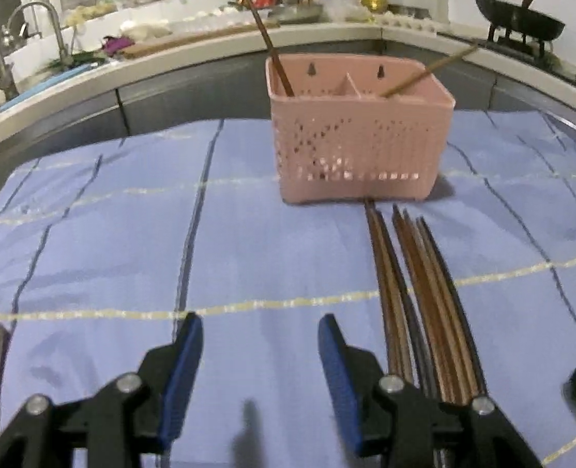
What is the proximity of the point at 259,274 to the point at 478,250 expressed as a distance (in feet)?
0.64

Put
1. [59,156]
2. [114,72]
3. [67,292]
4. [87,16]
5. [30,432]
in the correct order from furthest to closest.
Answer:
[87,16], [114,72], [59,156], [67,292], [30,432]

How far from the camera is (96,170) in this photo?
36.0 centimetres

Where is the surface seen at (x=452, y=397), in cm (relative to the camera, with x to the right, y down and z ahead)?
(10.5, 9.9, 16.1)

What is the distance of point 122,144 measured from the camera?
41.7 cm

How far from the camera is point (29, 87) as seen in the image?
2.175ft

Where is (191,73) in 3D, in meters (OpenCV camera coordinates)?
(-0.196, -0.341, 0.589)

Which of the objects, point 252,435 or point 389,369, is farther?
point 389,369

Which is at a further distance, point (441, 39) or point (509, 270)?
point (441, 39)

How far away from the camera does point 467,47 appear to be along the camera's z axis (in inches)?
23.69

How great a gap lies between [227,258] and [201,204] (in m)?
0.08

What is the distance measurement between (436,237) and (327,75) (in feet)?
0.62

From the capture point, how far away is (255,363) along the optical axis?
0.18 m

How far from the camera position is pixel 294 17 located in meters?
0.79

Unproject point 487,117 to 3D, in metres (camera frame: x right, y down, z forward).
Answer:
(0.383, -0.224, 0.492)

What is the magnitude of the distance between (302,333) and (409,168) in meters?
0.18

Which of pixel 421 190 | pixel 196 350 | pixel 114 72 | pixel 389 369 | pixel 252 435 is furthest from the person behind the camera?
pixel 114 72

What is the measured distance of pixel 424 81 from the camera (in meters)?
0.28

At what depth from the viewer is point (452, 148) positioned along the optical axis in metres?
0.39

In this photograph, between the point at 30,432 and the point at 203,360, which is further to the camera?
the point at 203,360

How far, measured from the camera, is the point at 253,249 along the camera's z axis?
25.5cm

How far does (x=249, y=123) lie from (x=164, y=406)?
0.44 meters

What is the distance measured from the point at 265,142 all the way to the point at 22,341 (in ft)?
1.15
